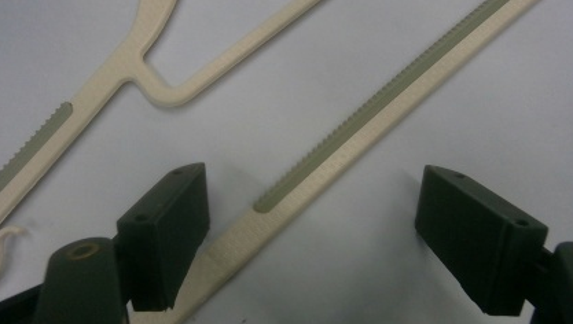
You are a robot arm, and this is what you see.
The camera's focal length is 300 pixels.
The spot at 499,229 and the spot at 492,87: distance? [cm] approx. 7.3 cm
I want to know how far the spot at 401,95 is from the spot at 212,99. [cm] approx. 7.0 cm
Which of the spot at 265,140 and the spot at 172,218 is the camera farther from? the spot at 265,140
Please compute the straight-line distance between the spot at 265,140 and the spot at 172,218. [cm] approx. 5.0 cm
